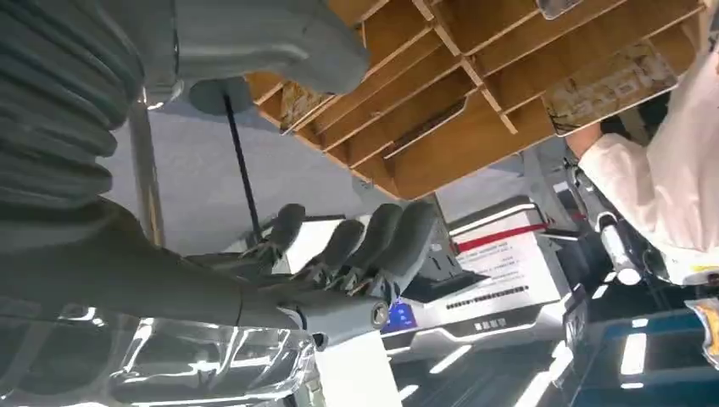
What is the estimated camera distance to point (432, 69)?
200 millimetres

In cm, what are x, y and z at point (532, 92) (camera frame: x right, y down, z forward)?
(10.2, -6.7, 21.6)

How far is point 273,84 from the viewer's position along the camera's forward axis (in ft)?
0.651

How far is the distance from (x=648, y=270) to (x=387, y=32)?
7.074ft

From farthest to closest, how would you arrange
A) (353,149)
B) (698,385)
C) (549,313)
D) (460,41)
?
1. (549,313)
2. (698,385)
3. (353,149)
4. (460,41)

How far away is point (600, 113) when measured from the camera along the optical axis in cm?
18.8

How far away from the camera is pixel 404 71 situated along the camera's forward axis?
0.685ft

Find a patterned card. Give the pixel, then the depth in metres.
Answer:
(605,84), 0.193 metres

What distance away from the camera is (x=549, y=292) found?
6623mm

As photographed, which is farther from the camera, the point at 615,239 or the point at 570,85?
the point at 615,239

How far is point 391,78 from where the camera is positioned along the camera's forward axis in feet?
0.691

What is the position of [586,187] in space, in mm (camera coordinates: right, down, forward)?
(1170, -97, 1882)

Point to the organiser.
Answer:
(476,93)

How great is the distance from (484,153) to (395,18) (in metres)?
0.115

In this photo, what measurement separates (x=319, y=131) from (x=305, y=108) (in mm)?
73

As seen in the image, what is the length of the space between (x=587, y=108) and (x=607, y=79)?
0.060 ft

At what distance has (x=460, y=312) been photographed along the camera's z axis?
7332 mm

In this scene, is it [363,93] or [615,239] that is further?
[615,239]

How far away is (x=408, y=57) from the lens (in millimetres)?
203
